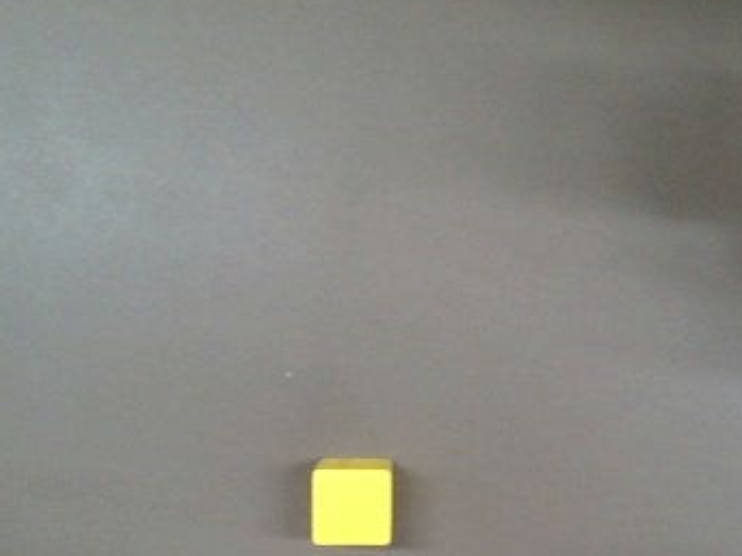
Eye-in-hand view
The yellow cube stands 5 cm high.
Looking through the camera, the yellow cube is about 53 cm away.
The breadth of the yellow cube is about 5 cm.
